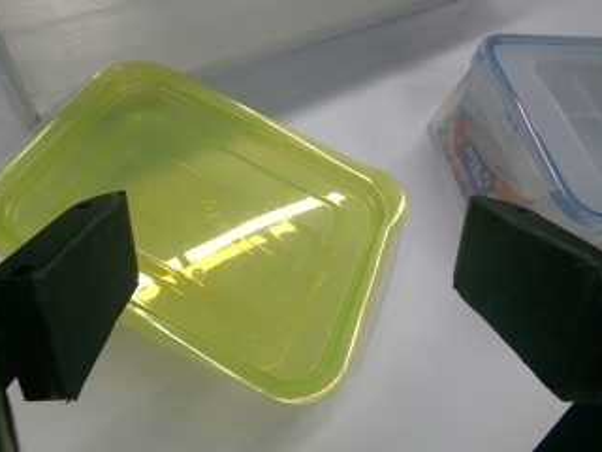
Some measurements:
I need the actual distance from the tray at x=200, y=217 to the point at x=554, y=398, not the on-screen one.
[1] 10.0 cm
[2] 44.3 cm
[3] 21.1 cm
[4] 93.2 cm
[3] 21.1 cm
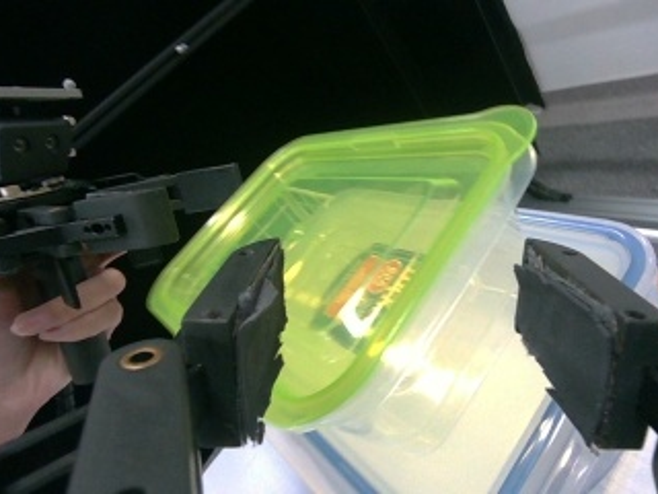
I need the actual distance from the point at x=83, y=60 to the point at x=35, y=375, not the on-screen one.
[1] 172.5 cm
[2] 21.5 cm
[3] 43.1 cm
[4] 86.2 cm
[4] 86.2 cm
